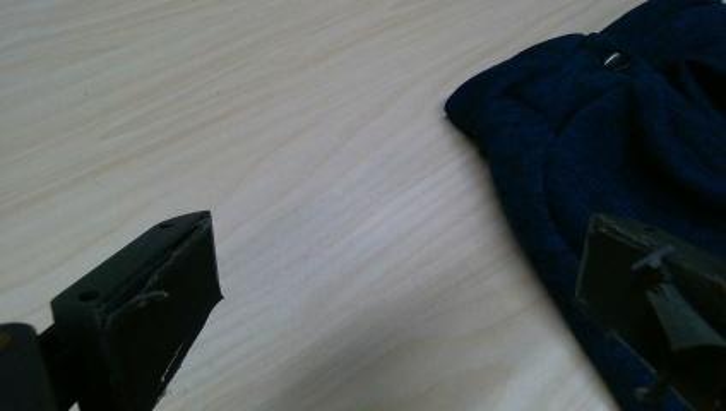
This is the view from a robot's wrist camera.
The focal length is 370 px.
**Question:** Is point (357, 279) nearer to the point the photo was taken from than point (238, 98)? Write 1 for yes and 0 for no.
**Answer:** 1

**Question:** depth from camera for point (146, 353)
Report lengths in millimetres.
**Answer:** 65 mm

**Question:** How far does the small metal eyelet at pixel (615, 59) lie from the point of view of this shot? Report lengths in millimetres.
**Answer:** 180 mm

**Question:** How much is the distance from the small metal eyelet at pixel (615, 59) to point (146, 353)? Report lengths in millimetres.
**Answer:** 221 mm

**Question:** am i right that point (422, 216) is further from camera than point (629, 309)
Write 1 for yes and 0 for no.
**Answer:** 1

